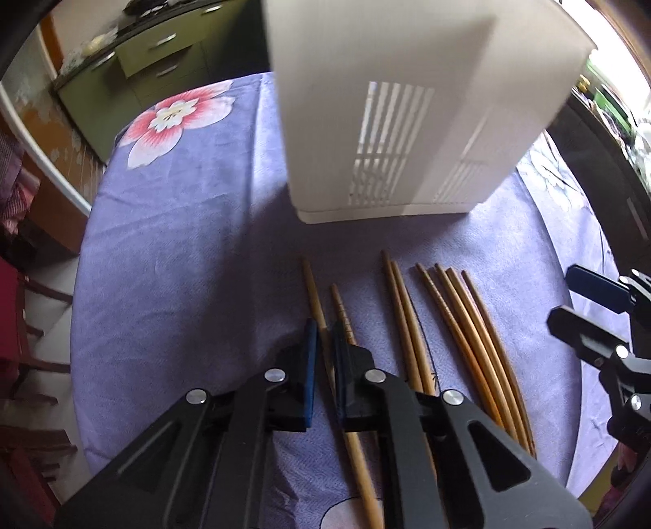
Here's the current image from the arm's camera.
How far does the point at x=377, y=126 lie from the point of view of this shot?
8.3 cm, roughly.
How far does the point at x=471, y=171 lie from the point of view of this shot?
11.2 cm, roughly.
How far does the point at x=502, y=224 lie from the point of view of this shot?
16.0 cm, roughly.
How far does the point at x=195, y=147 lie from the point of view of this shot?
18.1 cm, roughly.
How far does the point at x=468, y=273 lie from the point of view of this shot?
14.2 cm, roughly.
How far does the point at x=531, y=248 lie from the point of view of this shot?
15.3 cm, roughly.
